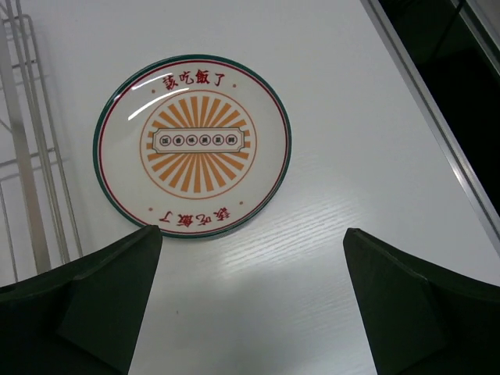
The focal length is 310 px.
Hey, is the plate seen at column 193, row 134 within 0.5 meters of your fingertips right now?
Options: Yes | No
Yes
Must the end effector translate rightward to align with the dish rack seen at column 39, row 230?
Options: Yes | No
No
